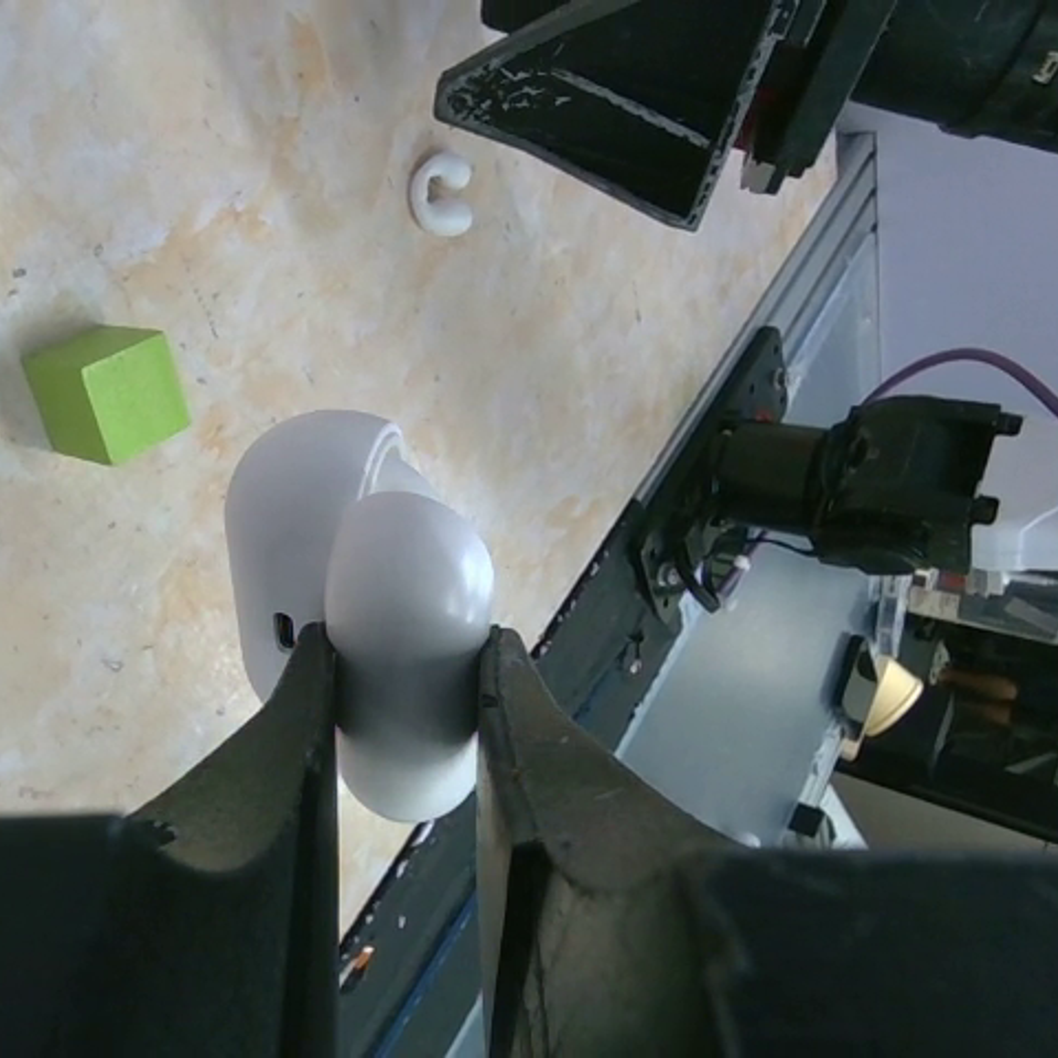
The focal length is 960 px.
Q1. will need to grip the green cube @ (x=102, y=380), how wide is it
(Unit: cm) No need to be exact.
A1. About 3cm.

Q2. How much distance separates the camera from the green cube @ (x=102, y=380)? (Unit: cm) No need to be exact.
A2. About 22cm.

